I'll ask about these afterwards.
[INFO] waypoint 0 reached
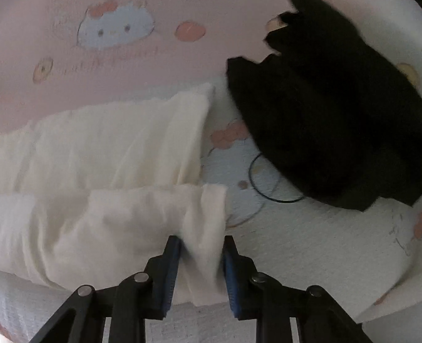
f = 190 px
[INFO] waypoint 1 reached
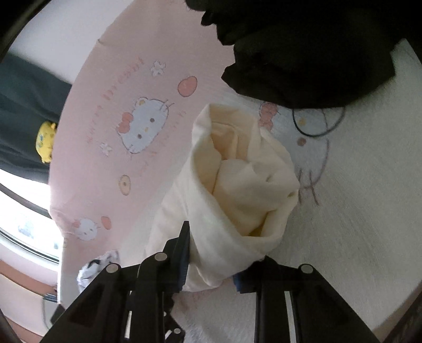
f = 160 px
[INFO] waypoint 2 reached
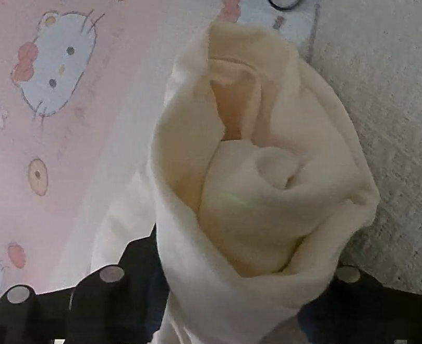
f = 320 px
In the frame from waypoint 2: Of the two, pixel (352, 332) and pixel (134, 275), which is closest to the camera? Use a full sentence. The nearer to the camera, of pixel (352, 332) and pixel (134, 275), is pixel (352, 332).
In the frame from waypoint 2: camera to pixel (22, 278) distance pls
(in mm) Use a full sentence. Pixel (22, 278) has a depth from the camera of 647mm.
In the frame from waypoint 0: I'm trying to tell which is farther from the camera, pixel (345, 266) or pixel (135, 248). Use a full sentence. Of pixel (345, 266) and pixel (135, 248), the one sitting further away is pixel (345, 266).
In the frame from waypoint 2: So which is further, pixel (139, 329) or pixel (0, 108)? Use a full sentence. In terms of distance to the camera, between pixel (139, 329) and pixel (0, 108) the larger belongs to pixel (0, 108).
